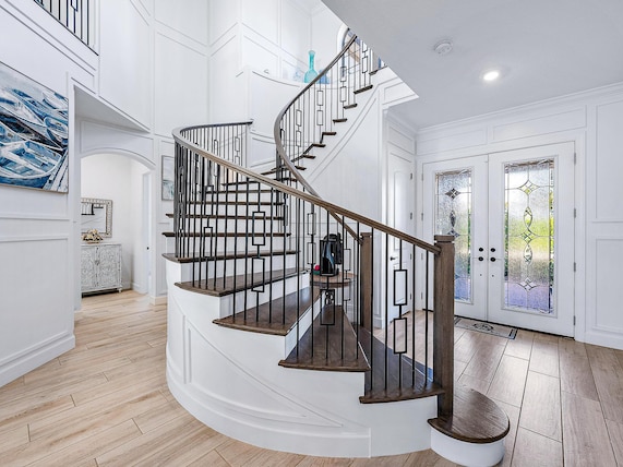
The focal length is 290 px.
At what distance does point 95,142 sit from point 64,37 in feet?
4.86

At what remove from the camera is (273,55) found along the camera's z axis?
5275 mm

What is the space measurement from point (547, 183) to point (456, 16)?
94.5 inches

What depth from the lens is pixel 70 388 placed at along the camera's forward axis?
7.36 feet

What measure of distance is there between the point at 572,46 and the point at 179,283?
141 inches

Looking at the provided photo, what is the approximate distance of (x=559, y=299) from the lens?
3287 mm

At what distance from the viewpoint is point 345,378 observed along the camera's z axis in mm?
1591

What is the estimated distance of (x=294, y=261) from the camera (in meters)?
2.73

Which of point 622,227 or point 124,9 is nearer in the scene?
point 622,227

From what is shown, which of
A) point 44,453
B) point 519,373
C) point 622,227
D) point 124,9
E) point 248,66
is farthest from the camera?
point 248,66

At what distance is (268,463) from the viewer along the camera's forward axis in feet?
5.05

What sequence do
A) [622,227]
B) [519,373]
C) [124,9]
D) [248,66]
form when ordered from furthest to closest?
1. [248,66]
2. [124,9]
3. [622,227]
4. [519,373]

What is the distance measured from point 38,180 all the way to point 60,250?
0.70m

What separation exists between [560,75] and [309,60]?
4.14m

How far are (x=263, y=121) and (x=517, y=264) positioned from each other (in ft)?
13.9

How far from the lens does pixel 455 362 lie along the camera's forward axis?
2654 millimetres

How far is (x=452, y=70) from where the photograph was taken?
2.72m

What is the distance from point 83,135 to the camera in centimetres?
393

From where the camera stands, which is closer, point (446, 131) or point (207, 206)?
point (207, 206)

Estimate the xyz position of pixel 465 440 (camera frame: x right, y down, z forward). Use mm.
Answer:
(791, 1063, 1486)

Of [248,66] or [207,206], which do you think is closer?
[207,206]

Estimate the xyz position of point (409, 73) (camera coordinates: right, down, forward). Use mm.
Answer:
(947, -1539, 2792)

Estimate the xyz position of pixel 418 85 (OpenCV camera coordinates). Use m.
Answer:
(1.11, -1.53, 3.01)
